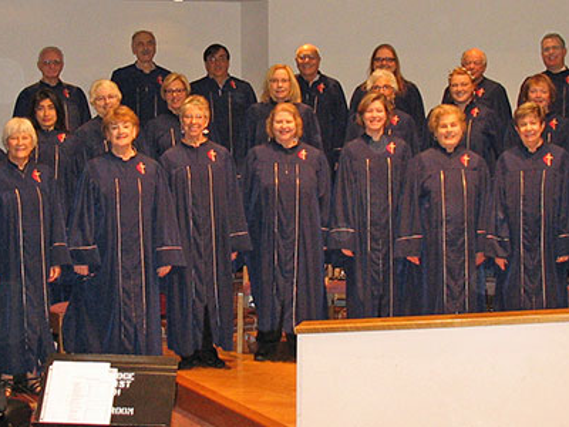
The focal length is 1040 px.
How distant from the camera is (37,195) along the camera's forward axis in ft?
18.5

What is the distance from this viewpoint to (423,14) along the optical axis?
30.7 feet

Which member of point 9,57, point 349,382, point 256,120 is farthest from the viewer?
point 9,57

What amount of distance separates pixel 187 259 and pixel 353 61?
4045 mm

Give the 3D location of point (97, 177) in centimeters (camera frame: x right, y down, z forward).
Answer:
(-100, -19, 559)

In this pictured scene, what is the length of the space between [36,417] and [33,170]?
7.59 ft

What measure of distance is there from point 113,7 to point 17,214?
437 cm

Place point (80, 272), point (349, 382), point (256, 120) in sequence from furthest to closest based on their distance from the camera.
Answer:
point (256, 120) → point (80, 272) → point (349, 382)

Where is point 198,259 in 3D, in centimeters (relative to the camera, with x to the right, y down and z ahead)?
(-49, 26, 588)

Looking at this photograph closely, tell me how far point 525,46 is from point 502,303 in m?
3.93

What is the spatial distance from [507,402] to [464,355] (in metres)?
0.27

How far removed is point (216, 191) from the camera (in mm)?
5882

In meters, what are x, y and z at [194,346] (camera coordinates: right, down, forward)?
(-0.51, 0.75, 5.87)

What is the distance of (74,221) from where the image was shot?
5.61 meters

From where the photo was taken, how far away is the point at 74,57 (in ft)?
30.9

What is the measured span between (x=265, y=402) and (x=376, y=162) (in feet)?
5.24

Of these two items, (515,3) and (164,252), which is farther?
(515,3)

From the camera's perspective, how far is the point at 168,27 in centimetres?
977

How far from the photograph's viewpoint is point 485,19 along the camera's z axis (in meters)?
9.35

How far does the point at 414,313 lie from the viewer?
6116mm

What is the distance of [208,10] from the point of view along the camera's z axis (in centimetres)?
990

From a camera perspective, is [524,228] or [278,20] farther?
[278,20]
